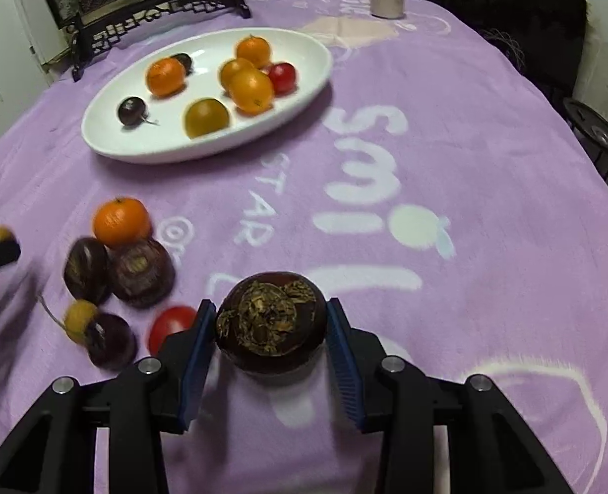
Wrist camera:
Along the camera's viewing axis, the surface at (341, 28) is 37.4 cm out.
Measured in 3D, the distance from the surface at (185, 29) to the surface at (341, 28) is 33.5 cm.
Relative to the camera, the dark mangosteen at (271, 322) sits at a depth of 10.7 cm.
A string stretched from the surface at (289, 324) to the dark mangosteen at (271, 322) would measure 0.7 cm.
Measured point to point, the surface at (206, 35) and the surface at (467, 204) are 36.2 cm apart.
